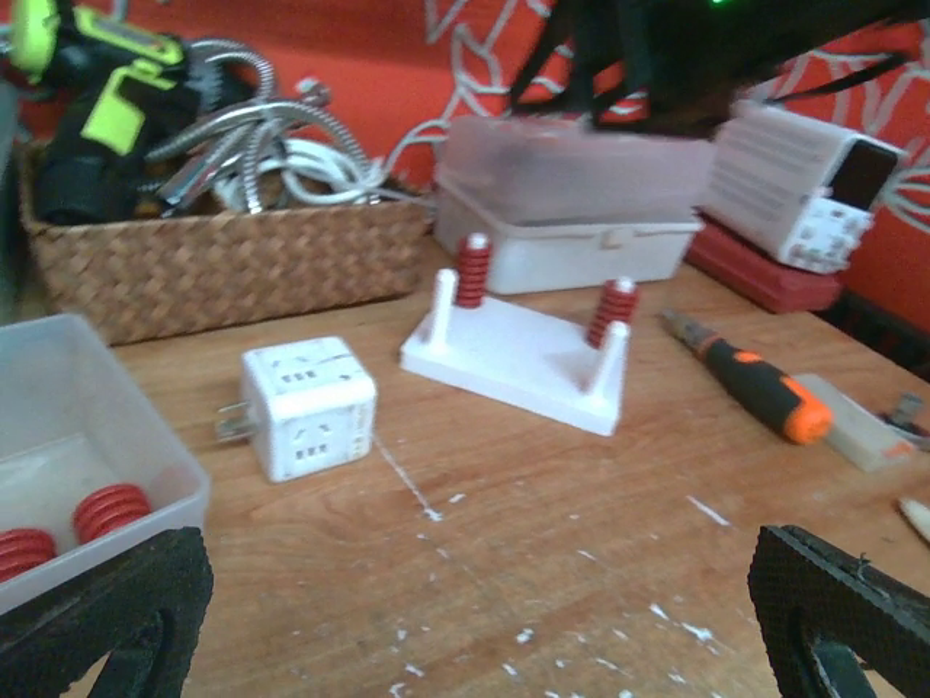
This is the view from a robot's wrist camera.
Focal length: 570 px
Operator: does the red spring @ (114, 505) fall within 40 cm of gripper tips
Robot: yes
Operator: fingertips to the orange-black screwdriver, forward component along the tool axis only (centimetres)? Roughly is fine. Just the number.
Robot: 31
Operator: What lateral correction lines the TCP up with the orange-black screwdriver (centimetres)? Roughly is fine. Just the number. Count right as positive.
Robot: +22
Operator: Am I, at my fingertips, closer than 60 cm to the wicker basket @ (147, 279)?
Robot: yes
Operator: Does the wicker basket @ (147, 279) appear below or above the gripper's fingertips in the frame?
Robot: above
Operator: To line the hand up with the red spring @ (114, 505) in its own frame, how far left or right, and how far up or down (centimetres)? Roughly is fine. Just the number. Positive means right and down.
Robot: (-16, +9)
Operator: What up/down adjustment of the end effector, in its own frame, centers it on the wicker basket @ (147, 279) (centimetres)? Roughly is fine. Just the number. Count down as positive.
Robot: +4
